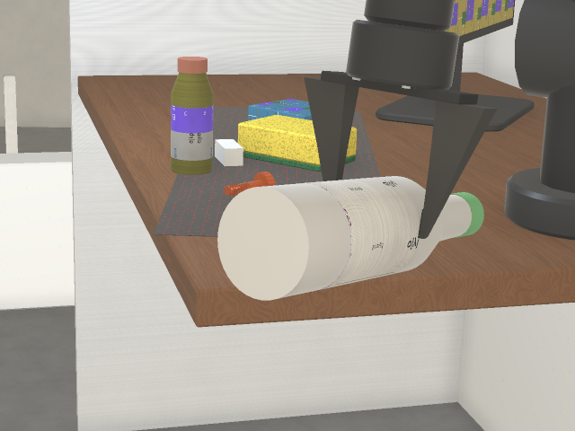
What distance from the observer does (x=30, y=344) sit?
2.286 metres

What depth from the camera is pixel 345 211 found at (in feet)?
2.028

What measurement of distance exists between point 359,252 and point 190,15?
3.961ft

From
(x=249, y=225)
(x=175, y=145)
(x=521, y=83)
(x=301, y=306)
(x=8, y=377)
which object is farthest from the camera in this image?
(x=8, y=377)

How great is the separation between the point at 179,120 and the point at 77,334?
80.7 centimetres

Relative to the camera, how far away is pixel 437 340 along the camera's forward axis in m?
2.040

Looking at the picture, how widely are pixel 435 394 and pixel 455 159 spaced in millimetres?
1468

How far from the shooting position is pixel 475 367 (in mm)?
2002

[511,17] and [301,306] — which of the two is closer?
[301,306]

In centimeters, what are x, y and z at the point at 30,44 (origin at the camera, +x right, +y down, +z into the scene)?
(-95.8, -63.7, 426.8)

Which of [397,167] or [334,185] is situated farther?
[397,167]

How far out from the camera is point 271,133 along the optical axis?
3.986ft

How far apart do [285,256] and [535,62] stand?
1.529ft

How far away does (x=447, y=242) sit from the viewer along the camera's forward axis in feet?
3.149

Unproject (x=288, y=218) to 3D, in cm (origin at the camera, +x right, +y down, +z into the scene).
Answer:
(0.1, 0.2, 59.0)

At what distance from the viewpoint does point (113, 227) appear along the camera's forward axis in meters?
1.832

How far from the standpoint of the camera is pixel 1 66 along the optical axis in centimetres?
428.3
